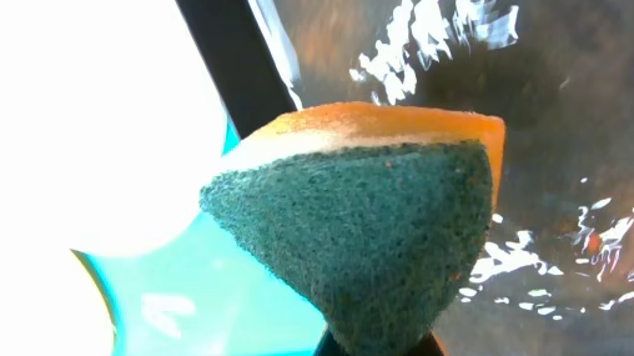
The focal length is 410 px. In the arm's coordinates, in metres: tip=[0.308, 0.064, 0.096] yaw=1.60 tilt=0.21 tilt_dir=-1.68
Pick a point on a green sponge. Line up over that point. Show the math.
Green sponge: at (360, 220)
Where the gripper would land: (423, 166)
Error right in the picture ≈ 0.000 m
Error up in the picture ≈ 0.036 m (as if seen from straight overhead; perspective puts the point's pixel below the landing spot)
Picture right, in the arm's axes = (cos(yaw), sin(yaw)) = (cos(1.60), sin(1.60)) = (-0.029, 1.000)
Picture up, in the arm's axes = (-sin(yaw), cos(yaw)) = (-1.000, -0.029)
Move = error right × picture right + error up × picture up = 0.000 × (-0.029, 1.000) + 0.036 × (-1.000, -0.029) = (-0.036, -0.001) m
Goal = tip + move = (0.308, 0.064) + (-0.036, -0.001) = (0.272, 0.063) m
Distance to move = √((-0.036)² + (-0.001)²) = 0.036 m
Lined up already (within 0.02 m)? 0.036 ≥ 0.02, so no
